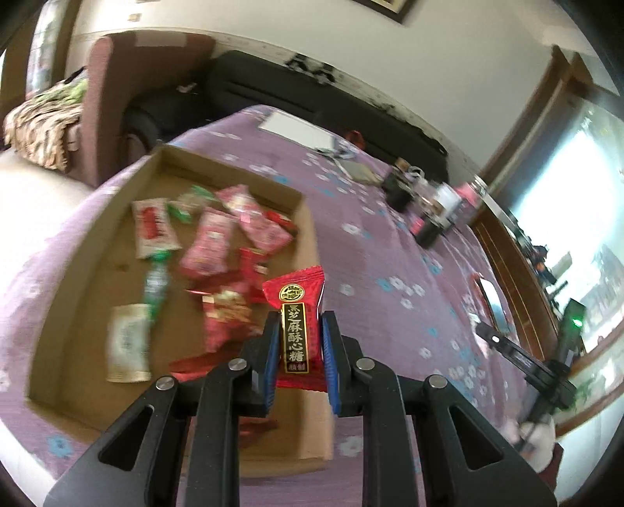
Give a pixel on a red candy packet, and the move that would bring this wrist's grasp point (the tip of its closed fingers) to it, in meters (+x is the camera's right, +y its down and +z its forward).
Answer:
[295,311], offset (-0.002, -0.009, -0.020)

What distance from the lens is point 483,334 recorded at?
0.234 m

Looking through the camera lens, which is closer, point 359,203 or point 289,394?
point 289,394

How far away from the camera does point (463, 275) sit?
0.445m

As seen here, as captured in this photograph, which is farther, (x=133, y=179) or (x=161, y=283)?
(x=133, y=179)

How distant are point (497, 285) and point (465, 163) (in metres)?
1.530

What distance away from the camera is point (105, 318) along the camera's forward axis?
0.439 feet

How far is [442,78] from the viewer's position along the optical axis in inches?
44.78

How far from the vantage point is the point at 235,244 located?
0.239 metres

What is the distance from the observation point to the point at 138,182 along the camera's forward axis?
205mm

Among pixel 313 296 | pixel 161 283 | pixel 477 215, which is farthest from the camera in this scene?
pixel 477 215

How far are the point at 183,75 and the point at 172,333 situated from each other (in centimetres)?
160.1

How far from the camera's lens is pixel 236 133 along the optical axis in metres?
0.417

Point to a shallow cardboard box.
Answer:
[85, 249]

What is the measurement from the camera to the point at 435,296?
356 mm

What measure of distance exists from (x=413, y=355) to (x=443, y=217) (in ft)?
1.335

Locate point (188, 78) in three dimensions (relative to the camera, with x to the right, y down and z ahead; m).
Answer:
(-0.718, -1.130, 1.102)

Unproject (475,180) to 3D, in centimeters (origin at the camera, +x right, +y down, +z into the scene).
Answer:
(52.1, -22.3, 55.1)

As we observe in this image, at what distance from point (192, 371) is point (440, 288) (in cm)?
40.5
